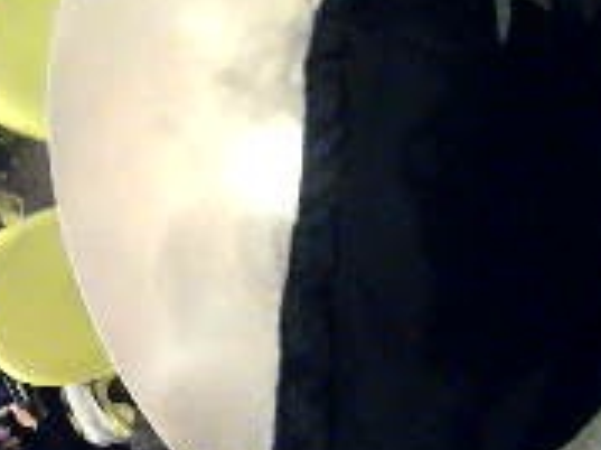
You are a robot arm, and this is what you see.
direct distance the point at [209, 421]–the point at [68, 203] (cm) = 14.8
lens-to-point at [169, 404] distance (cm) = 10.5
the point at [209, 421] camera depth (cm) = 9.8
viewer distance to the point at [102, 55] (cm) = 8.7
est. distance the point at [102, 55] to the point at [65, 125] (cm) = 5.0
the point at [68, 203] distance from viewpoint (cm) = 10.6
